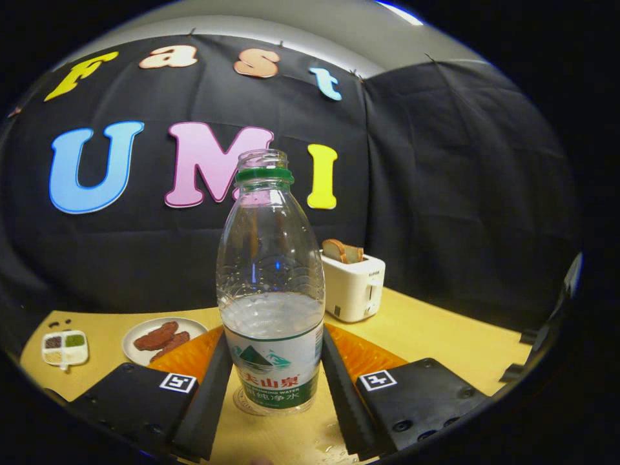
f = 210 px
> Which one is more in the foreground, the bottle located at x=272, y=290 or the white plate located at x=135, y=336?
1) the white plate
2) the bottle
2
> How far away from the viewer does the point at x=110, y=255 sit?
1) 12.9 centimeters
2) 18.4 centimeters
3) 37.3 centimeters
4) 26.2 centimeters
3
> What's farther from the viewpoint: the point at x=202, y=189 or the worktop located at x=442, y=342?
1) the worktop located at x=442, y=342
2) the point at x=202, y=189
2
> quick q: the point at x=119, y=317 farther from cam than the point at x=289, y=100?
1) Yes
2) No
2
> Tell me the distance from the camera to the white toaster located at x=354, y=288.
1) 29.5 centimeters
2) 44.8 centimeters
2
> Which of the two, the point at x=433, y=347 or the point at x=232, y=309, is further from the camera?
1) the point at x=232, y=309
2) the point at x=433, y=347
2
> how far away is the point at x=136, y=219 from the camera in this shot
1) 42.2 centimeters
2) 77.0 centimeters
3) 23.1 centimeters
1
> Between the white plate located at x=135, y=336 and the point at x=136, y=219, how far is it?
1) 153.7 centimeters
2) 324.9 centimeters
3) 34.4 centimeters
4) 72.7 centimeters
3
